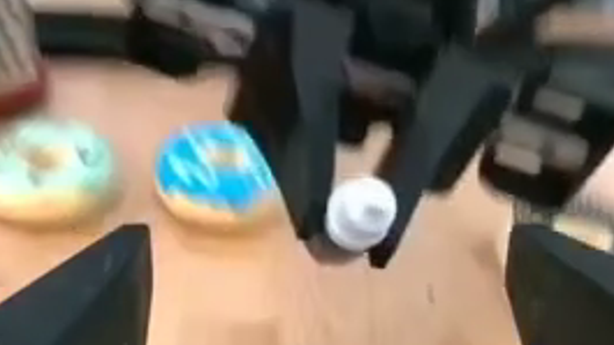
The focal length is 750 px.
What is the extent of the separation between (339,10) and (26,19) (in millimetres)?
326

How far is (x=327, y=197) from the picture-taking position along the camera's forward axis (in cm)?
21.3

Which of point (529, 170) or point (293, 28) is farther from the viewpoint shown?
point (529, 170)

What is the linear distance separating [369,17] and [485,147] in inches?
2.87

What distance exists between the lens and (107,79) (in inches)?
22.42

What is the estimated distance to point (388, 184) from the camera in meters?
0.222

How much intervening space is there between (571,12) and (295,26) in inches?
21.76

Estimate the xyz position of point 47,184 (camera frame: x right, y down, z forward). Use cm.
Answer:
(-14.5, 0.6, 41.1)

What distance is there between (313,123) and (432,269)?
0.210 m

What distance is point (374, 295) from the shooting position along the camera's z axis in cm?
39.5

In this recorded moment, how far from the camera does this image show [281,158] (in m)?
0.237

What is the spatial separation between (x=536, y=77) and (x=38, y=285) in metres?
0.228

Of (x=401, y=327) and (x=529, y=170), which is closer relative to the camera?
(x=529, y=170)

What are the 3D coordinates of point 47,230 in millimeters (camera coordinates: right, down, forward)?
(-146, 32, 416)

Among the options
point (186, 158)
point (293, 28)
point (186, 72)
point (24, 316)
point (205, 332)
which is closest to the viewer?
point (24, 316)

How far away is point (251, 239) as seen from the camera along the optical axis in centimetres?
42.5

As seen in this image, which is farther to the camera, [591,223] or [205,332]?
[591,223]

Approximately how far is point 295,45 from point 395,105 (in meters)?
0.056

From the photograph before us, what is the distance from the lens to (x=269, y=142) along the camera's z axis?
0.249 m

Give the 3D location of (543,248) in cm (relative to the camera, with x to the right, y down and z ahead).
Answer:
(3.0, 1.0, 10.0)

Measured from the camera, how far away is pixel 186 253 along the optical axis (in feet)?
1.348

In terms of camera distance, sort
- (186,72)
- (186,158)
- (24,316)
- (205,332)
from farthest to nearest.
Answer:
(186,158) > (205,332) > (186,72) > (24,316)

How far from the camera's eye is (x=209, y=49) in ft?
0.921
